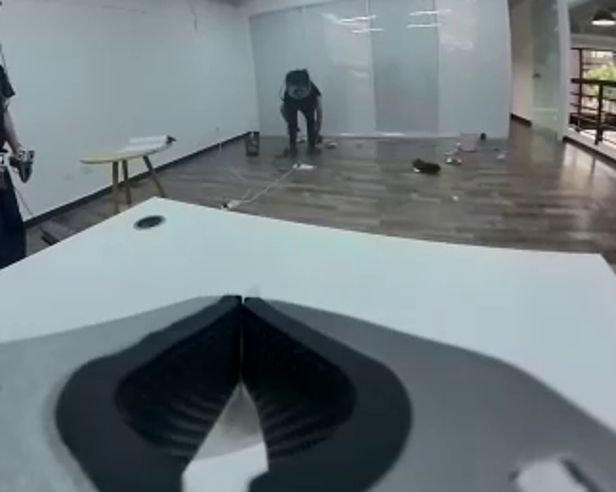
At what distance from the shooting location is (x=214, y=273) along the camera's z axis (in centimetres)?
37.0

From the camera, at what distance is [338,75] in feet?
12.783

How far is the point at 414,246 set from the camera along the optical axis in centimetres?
41.6

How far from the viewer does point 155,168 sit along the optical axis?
9.805ft

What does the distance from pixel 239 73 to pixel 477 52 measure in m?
3.606

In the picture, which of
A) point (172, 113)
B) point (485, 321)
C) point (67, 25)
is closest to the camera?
point (485, 321)

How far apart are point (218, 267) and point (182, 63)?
3.643 metres

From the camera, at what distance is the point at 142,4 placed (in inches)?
80.29

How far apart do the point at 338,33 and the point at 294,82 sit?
1501 millimetres

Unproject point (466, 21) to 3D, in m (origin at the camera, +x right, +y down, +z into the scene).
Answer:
(2.335, -2.807, 3.046)

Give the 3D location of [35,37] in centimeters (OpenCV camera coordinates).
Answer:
(-214.4, -154.2, 124.1)

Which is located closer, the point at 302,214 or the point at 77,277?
the point at 77,277

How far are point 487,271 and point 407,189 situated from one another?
2178 millimetres

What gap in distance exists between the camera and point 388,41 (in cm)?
345.5

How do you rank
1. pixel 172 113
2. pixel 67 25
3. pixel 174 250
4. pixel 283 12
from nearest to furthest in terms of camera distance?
pixel 174 250 < pixel 67 25 < pixel 172 113 < pixel 283 12

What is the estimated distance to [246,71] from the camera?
4143mm

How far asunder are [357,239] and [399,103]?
13.788 ft

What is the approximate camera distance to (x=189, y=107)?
10.569 ft

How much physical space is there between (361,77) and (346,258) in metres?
4.283

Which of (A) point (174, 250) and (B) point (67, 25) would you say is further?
(B) point (67, 25)

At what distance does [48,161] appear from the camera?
1.764 meters

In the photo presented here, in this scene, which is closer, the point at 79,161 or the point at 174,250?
the point at 174,250

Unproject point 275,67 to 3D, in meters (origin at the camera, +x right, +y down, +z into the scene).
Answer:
(-0.437, -2.840, 4.050)
